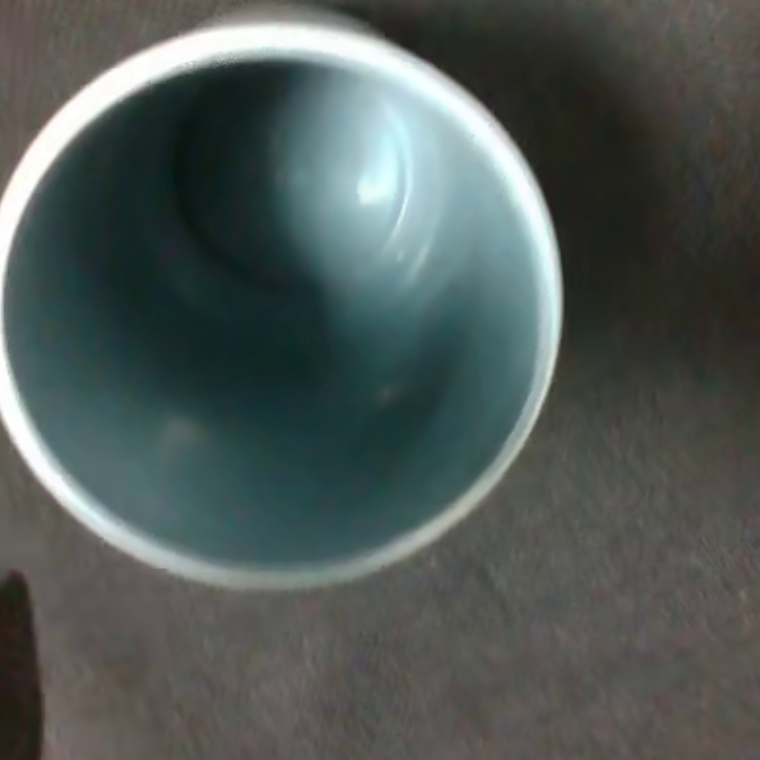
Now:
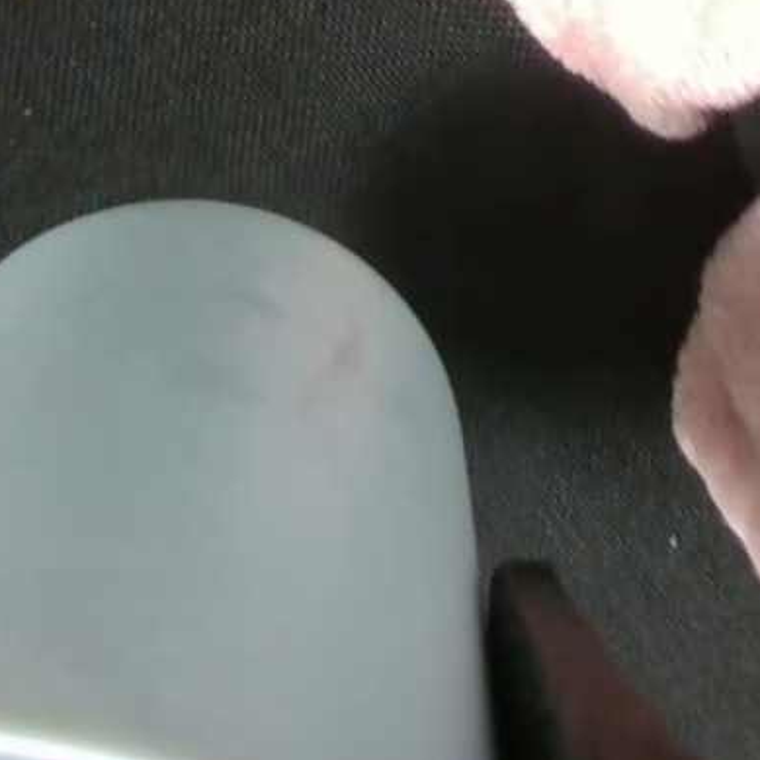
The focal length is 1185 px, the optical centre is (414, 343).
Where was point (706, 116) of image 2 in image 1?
out of view
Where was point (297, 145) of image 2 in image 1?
out of view
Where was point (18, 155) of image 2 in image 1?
out of view
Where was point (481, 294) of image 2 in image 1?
out of view
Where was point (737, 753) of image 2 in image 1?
out of view
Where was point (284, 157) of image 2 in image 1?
out of view
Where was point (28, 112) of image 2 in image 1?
out of view
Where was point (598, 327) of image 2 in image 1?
out of view
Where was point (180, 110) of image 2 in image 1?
out of view
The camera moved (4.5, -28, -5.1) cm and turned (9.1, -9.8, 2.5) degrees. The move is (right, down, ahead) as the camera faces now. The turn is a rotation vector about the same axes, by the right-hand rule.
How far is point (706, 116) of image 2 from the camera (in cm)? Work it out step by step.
Match in image 1: out of view, so can't triangulate
Depth ≈ 19.8 cm
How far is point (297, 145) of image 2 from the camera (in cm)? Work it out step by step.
Match in image 1: out of view, so can't triangulate
Depth ≈ 23.8 cm
